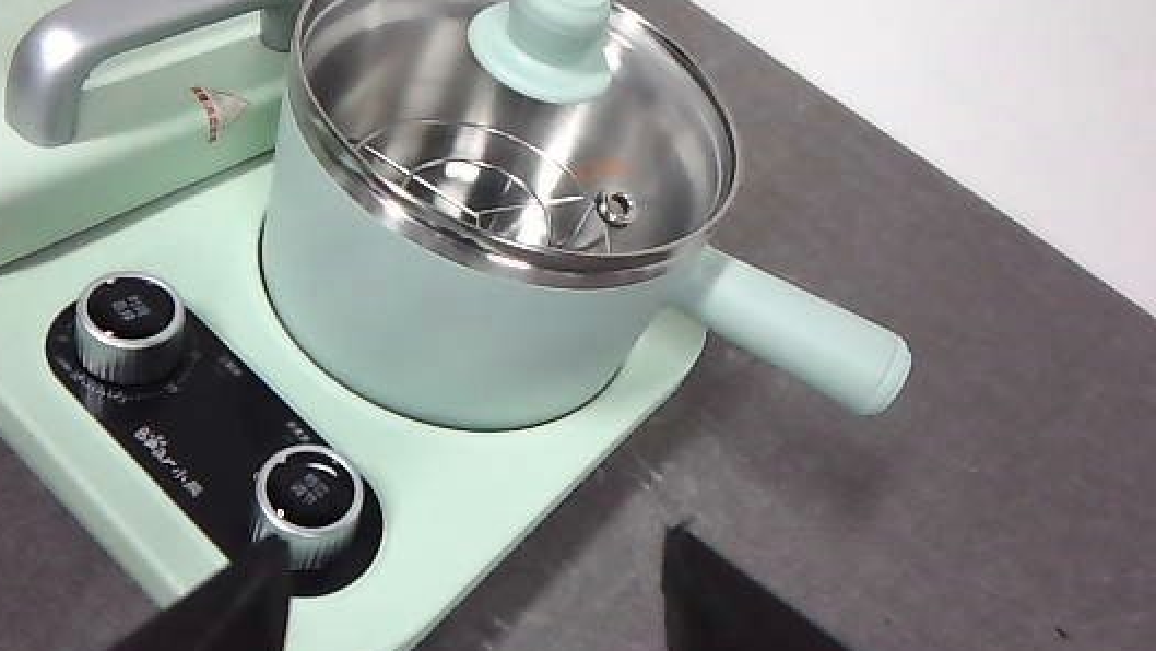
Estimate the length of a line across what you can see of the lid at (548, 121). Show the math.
Real size ~ 15.2 cm
Edge pixels: (293, 102), (733, 136)
Apparent size = sqrt((733 - 293)**2 + (136 - 102)**2) = 441 px
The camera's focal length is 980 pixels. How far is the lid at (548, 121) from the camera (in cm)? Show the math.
Depth = focal length * real size / apparent size = 980 * 15.2 / 441 = 33.8 cm
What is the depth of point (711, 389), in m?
0.478
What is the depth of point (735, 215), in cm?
57.3
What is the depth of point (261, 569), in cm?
10.9
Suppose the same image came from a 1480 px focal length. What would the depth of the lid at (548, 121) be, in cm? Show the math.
Depth = focal length * real size / apparent size = 1480 * 15.2 / 441 = 51.0 cm
